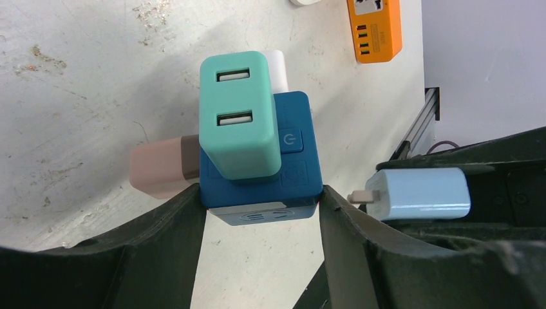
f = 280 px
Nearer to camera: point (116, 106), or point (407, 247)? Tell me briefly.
Point (407, 247), it seems.

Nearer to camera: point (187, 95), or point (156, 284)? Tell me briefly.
Point (156, 284), it seems.

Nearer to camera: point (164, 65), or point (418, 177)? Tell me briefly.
Point (418, 177), it seems.

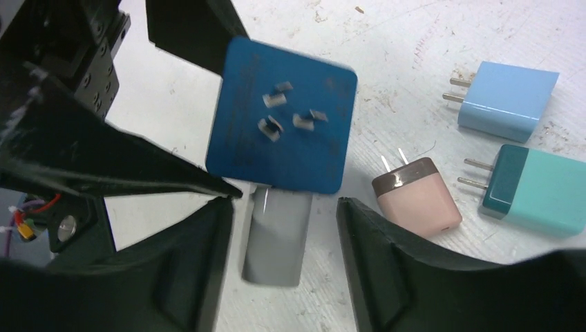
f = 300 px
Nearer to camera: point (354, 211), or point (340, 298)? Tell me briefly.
Point (354, 211), it seems.

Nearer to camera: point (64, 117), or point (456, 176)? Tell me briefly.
Point (64, 117), it seems.

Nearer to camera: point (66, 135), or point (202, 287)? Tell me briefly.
Point (66, 135), it seems.

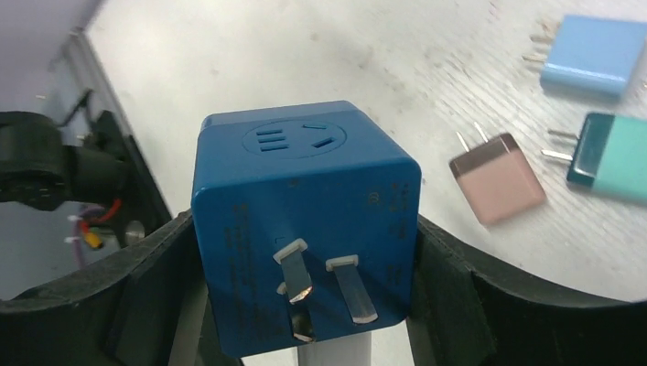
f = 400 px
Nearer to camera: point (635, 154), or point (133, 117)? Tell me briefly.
Point (635, 154), it seems.

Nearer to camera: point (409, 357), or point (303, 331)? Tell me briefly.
Point (303, 331), it seems.

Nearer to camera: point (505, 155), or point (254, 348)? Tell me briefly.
Point (254, 348), it seems.

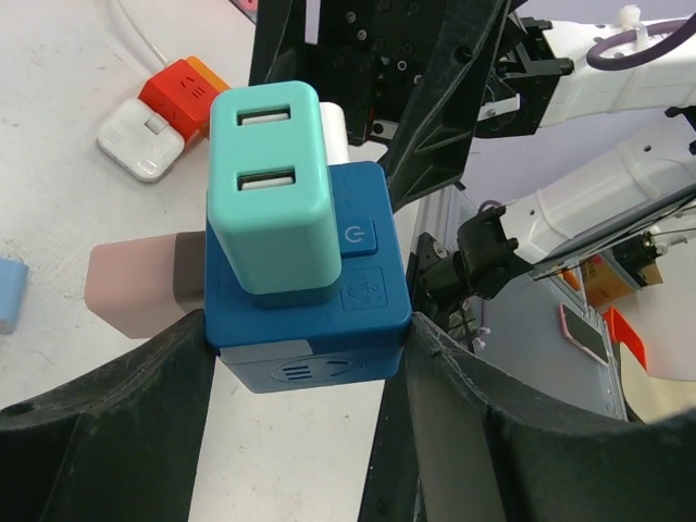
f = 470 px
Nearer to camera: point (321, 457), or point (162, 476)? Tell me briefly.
Point (162, 476), it seems.

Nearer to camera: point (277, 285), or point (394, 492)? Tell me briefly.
Point (277, 285), it seems.

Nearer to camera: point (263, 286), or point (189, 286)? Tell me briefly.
Point (263, 286), it seems.

